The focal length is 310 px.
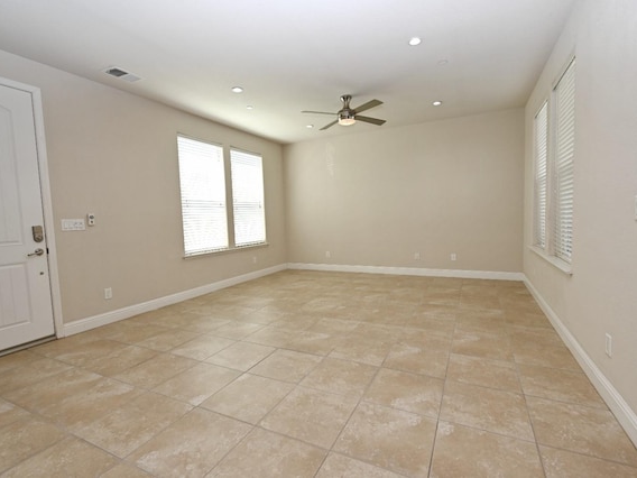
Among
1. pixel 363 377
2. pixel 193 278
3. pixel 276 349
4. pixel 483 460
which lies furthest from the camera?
pixel 193 278

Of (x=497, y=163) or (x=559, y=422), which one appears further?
(x=497, y=163)

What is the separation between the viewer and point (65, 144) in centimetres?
331

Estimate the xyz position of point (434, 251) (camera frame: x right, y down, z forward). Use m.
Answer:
(2.17, 0.24, 5.73)

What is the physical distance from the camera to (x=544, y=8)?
8.22 ft

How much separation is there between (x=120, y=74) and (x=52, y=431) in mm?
3431

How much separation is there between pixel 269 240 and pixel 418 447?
5.39 meters

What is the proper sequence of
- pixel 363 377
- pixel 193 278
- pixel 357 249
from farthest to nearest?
1. pixel 357 249
2. pixel 193 278
3. pixel 363 377

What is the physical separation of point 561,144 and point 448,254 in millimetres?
2848

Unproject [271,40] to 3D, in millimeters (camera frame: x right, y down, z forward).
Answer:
(-431, -1842, 2856)

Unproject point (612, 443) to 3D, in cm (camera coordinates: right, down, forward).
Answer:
(148, 102, 153)

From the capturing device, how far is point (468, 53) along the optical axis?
3.18 m

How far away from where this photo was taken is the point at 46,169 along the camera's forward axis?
3.15 metres

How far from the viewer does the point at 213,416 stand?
1.88 m

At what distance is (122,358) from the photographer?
2728mm

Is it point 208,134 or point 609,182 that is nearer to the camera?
point 609,182

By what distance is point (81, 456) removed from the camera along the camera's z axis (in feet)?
5.23

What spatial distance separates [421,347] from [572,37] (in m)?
2.92

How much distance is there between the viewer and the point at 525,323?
127 inches

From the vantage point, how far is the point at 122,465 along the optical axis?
1.52m

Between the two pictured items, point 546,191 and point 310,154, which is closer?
point 546,191

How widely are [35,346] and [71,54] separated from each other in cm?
289

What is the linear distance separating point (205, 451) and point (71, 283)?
2830mm
